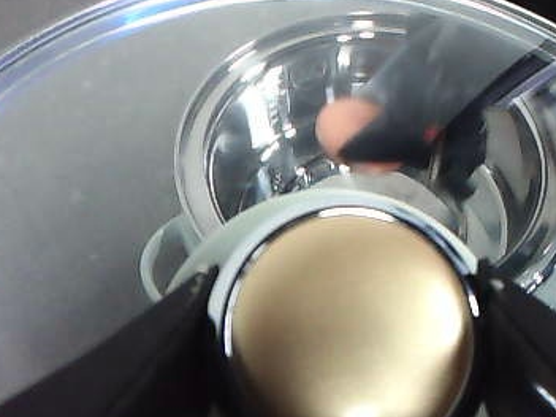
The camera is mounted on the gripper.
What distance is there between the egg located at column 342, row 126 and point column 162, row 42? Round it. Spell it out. six centimetres
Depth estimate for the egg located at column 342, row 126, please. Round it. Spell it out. twenty centimetres
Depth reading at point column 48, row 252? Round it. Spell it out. forty-nine centimetres
